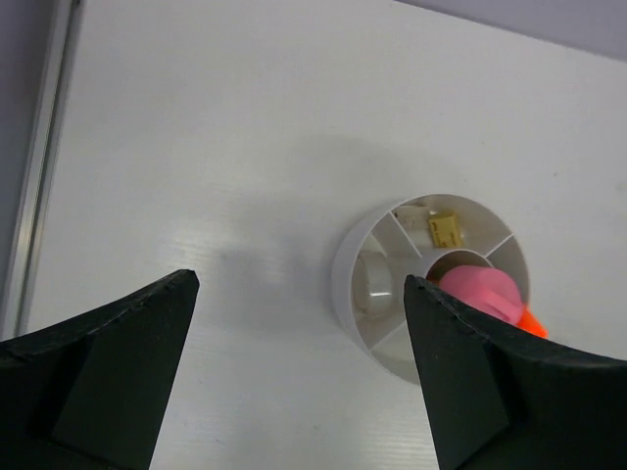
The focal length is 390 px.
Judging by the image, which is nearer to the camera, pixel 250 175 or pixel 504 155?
pixel 250 175

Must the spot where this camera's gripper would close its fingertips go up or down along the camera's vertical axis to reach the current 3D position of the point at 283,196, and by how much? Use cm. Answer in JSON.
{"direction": "up", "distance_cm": 5.7}

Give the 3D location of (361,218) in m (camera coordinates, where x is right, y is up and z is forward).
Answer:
(0.047, 0.019, 0.377)

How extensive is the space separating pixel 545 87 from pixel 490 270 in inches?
11.69

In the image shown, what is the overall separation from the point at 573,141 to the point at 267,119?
1.100 ft

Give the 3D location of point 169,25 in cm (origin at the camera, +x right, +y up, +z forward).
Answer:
(-13.3, 19.7, 35.2)

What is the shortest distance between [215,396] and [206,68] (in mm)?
303

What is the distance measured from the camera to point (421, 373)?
12.3 cm

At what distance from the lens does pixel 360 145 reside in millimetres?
380

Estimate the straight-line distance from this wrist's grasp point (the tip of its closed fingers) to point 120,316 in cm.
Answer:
6.8

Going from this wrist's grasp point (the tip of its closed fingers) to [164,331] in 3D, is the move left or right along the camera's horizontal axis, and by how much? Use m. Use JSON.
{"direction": "left", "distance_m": 0.041}

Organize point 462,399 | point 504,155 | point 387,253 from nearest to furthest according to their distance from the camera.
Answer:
point 462,399, point 387,253, point 504,155

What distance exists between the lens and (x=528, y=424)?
63mm

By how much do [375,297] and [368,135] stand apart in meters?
0.169

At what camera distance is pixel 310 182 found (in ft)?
1.214

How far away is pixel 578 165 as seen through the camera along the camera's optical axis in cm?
42.1

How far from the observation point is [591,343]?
0.417m

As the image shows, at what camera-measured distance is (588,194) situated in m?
0.422

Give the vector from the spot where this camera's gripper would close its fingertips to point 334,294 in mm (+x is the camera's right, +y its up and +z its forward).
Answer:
(24, -32, 185)

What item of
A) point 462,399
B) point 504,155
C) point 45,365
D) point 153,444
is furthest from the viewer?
point 504,155

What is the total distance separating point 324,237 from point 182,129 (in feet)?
0.541

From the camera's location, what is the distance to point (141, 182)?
34.5cm

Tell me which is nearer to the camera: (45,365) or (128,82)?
(45,365)

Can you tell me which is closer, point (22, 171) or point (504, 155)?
point (22, 171)

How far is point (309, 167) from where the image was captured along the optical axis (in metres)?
0.371

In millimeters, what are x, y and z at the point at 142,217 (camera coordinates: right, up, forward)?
(-153, 19, 344)

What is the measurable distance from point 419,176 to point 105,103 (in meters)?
0.304
